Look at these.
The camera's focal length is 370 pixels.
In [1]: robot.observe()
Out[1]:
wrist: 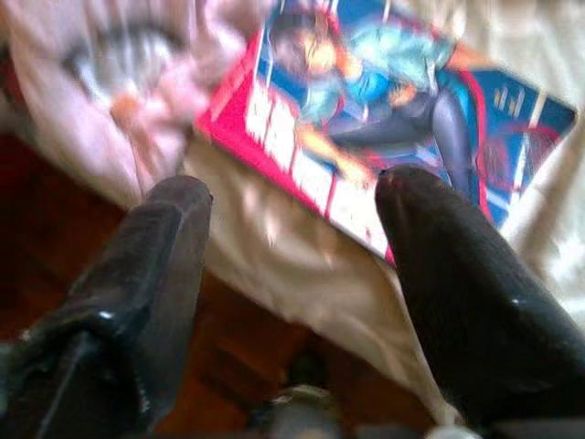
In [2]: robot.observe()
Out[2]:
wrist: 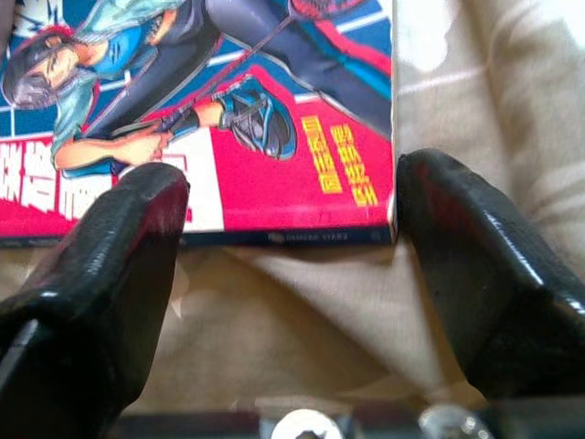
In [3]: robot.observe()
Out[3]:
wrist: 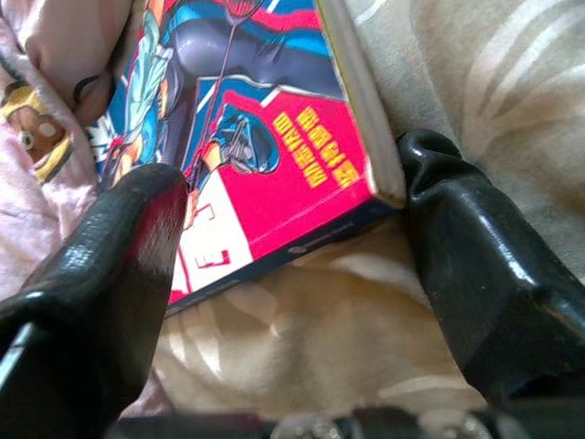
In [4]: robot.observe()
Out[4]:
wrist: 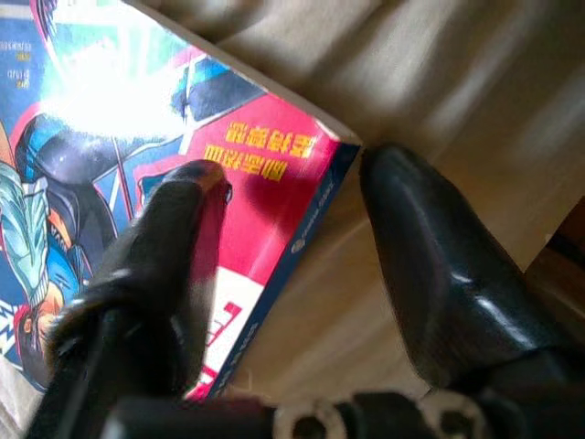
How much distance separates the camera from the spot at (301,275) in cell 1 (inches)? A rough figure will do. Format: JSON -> {"estimate_in": 12}
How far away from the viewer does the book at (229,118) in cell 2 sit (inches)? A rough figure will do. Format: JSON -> {"estimate_in": 5}
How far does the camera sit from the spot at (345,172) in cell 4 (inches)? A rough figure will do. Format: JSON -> {"estimate_in": 4}
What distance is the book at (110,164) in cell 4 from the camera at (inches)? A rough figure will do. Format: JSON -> {"estimate_in": 5}
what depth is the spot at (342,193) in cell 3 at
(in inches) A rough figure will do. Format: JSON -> {"estimate_in": 3}
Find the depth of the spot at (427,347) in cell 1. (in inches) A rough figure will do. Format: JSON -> {"estimate_in": 3}
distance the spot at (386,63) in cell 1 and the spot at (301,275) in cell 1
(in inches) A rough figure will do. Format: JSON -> {"estimate_in": 7}
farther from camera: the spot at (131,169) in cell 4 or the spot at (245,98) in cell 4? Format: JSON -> {"estimate": "spot at (131,169) in cell 4"}
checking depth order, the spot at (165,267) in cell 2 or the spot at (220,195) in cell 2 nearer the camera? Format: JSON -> {"estimate": "spot at (165,267) in cell 2"}
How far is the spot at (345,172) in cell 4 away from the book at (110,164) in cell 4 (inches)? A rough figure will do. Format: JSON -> {"estimate_in": 4}
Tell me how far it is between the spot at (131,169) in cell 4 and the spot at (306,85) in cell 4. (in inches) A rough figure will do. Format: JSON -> {"estimate_in": 3}
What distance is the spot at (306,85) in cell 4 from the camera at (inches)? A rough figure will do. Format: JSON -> {"estimate_in": 4}
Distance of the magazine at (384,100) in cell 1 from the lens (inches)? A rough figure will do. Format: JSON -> {"estimate_in": 11}
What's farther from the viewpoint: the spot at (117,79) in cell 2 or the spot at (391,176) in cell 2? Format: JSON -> {"estimate": "spot at (117,79) in cell 2"}
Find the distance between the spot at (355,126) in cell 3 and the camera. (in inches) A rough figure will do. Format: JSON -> {"estimate_in": 3}
